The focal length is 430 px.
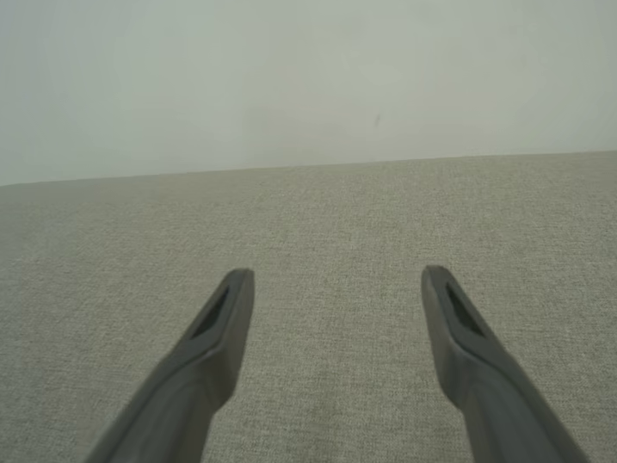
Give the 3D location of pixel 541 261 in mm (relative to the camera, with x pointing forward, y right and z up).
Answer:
(232, 134, -17)

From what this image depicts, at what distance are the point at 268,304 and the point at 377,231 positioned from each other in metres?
0.092

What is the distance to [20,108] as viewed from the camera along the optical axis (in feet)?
2.226

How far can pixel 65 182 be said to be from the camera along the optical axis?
49.6cm

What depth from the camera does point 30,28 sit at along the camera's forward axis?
2.001ft

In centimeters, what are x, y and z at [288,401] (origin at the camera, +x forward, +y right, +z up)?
(18.9, -0.9, -7.6)

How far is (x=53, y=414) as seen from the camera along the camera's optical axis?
21.2cm

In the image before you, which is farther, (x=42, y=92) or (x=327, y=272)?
(x=42, y=92)

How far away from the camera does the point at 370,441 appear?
167mm

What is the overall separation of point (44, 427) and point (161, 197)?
9.21 inches

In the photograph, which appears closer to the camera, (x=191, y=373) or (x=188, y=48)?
(x=191, y=373)

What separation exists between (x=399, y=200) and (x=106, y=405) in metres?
0.229

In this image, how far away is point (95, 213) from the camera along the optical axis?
39.6 cm

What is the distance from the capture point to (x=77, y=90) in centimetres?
64.0

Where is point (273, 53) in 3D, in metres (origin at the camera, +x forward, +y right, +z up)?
(0.546, -0.044, 0.226)

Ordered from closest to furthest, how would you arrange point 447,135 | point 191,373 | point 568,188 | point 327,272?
point 191,373 → point 327,272 → point 568,188 → point 447,135

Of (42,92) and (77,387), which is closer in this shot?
(77,387)

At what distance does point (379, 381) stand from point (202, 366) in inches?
5.01

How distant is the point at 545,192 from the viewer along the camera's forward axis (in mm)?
302

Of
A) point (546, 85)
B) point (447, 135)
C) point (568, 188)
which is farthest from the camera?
point (447, 135)

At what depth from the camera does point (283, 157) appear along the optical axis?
24.23 inches

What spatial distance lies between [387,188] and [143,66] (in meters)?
0.428
